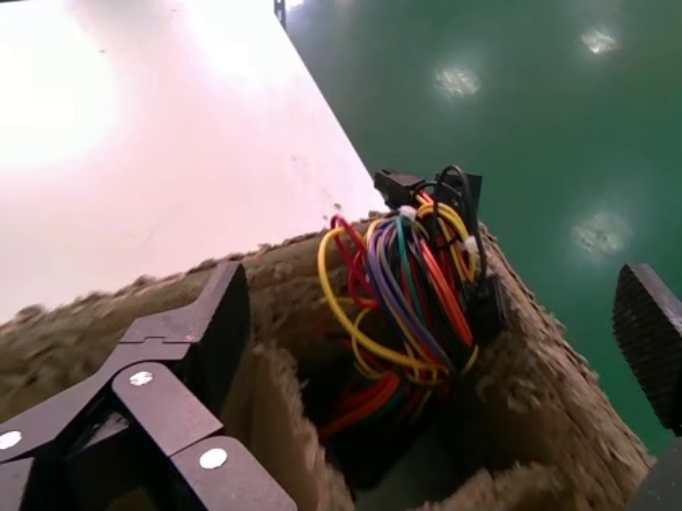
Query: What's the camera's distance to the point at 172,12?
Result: 30.2 inches
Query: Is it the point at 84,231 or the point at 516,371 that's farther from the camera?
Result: the point at 84,231
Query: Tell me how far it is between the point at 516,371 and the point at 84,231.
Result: 17.4 inches
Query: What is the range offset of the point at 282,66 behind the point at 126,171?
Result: 4.8 inches
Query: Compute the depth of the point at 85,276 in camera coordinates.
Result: 20.4 inches
